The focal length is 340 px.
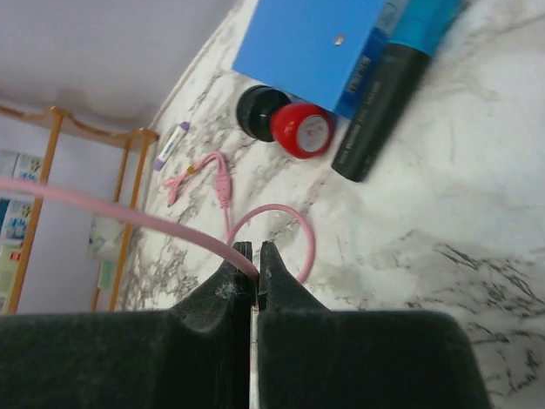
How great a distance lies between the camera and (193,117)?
0.475m

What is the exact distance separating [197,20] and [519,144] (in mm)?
458

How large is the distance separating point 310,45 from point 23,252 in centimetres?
54.1

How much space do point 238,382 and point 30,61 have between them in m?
0.651

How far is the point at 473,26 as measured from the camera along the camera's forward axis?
0.159 meters

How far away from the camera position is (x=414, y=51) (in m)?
0.168

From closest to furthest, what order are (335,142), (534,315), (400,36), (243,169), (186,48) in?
(534,315) → (400,36) → (335,142) → (243,169) → (186,48)

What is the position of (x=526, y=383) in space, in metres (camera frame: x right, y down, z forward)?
(0.089, 0.062, 0.117)

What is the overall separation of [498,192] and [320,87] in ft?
0.393

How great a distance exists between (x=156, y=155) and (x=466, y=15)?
0.533m

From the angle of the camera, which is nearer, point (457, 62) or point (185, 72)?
point (457, 62)

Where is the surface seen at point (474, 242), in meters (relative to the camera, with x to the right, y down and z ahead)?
(0.084, 0.016, 0.140)

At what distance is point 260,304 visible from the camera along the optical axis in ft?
0.274

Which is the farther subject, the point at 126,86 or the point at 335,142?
the point at 126,86

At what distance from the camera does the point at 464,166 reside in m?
0.150

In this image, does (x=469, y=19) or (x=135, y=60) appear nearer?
(x=469, y=19)

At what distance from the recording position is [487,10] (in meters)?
0.156

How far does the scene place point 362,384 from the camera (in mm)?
29

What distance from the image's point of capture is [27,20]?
1.519ft

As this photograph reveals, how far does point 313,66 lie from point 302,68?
1.4cm

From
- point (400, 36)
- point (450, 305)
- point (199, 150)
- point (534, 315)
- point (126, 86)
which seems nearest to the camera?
point (534, 315)

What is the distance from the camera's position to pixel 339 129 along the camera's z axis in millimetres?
221

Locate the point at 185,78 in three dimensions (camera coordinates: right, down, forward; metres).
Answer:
(-0.142, -0.204, 0.554)
